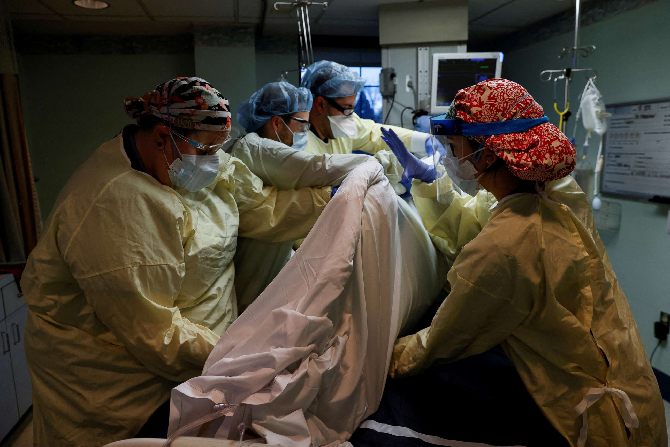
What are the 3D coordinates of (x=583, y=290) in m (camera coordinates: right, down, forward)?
(0.58, 0.16, 1.03)

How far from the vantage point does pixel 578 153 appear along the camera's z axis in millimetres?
3162

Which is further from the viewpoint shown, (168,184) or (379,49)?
(379,49)

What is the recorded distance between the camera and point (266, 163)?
172 centimetres

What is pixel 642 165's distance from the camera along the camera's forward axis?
2.64m

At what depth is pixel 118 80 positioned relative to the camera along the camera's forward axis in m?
4.11

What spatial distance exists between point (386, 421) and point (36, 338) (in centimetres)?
94

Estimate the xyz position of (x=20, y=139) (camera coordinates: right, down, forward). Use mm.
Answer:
(-1830, -486, 2545)

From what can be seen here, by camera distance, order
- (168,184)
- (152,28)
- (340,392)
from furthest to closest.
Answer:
(152,28)
(168,184)
(340,392)

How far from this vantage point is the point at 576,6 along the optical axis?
221 cm

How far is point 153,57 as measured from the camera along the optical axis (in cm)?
411

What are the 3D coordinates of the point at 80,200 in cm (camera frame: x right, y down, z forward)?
(-63, -6, 108)

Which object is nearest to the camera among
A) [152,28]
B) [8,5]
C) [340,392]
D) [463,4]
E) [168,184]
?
[340,392]

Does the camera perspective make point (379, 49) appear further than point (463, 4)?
Yes

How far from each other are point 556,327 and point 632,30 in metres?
2.49

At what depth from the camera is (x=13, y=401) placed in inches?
88.9

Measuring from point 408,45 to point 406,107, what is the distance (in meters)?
0.44

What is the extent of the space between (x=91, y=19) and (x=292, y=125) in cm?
234

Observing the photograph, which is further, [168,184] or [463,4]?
[463,4]

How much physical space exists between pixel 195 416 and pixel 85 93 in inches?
161

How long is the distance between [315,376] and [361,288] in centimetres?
24

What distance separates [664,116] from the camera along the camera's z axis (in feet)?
8.08

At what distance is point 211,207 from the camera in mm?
1418
